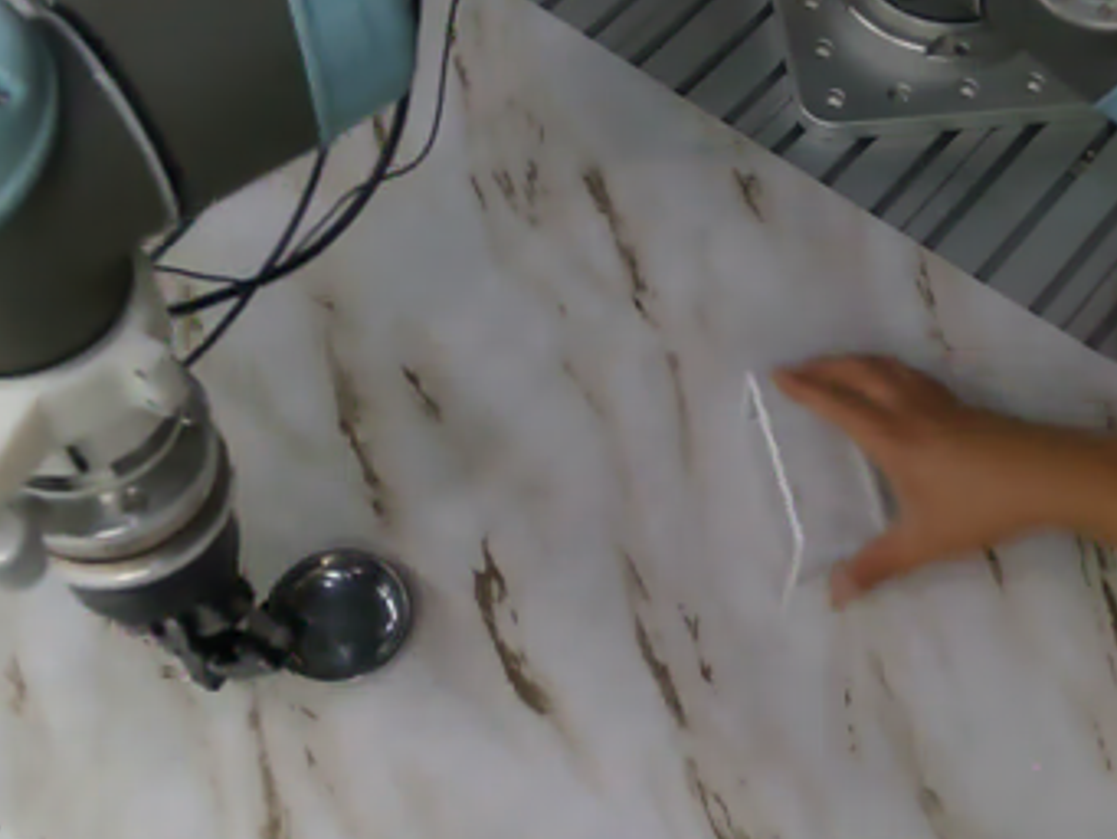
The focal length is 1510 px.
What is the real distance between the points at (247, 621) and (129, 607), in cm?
5.6
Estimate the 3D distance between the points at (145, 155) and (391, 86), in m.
0.088
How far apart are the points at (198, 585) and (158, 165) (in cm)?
21.9
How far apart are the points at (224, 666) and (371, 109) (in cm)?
30.0
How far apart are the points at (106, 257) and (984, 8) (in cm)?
63.3
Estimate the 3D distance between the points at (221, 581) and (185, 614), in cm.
3.4
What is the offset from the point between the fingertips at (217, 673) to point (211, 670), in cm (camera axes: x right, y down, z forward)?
0.3, -0.5, -2.3
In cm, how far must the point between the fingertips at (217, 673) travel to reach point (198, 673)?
2.4
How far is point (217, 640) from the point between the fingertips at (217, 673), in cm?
5.4
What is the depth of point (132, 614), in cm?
62.8
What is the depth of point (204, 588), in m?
0.636
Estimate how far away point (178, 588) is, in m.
0.623
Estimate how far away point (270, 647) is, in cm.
66.6
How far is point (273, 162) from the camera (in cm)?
50.0
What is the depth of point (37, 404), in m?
0.505
